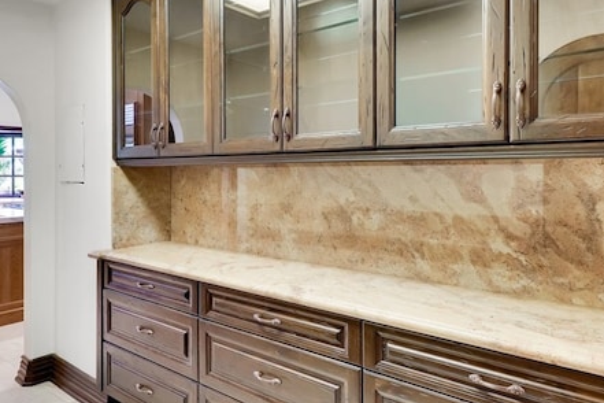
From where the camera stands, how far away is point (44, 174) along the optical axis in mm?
3091

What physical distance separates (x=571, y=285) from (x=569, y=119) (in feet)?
2.19

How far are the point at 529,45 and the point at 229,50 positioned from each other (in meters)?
1.34

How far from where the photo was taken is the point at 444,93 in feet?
4.72

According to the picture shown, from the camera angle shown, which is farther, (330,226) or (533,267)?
(330,226)

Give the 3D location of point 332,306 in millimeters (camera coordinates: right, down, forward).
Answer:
(110, 368, 1597)

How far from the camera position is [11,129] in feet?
22.8

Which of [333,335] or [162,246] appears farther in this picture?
[162,246]

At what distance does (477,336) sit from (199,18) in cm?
190

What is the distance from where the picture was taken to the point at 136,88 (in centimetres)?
258

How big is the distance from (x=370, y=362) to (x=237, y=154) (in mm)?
1054

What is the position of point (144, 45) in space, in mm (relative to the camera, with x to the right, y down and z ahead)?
(-886, -883, 2515)

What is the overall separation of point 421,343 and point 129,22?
2.35 metres

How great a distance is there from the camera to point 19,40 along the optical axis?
2.95 meters

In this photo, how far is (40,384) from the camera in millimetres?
3129

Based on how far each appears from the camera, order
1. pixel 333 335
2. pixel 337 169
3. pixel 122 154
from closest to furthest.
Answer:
1. pixel 333 335
2. pixel 337 169
3. pixel 122 154

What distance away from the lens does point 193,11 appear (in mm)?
2235

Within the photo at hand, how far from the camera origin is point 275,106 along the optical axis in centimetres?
186

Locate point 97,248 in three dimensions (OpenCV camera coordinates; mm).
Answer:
(-1233, 280, 2806)

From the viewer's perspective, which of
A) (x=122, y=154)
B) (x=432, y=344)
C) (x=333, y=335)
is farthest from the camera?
(x=122, y=154)

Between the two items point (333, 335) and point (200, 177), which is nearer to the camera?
point (333, 335)

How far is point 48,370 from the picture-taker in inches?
125

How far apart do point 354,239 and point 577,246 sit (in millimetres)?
937
